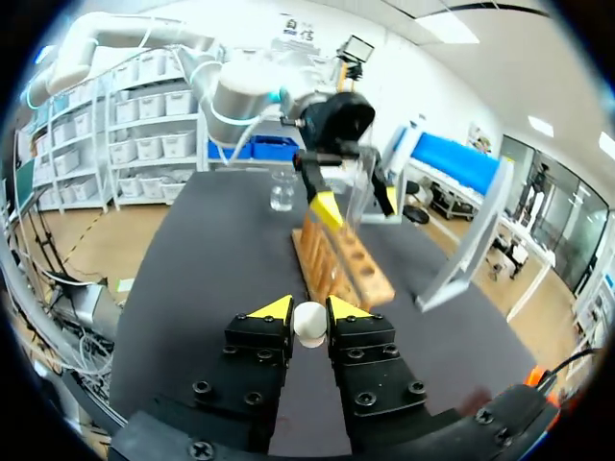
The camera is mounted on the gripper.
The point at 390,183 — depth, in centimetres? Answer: 26.9 centimetres
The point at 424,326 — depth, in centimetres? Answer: 26.1 centimetres
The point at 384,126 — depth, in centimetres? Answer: 249.4 centimetres
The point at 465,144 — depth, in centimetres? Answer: 306.6 centimetres
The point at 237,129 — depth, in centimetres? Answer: 32.0 centimetres
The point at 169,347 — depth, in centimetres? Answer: 17.0 centimetres
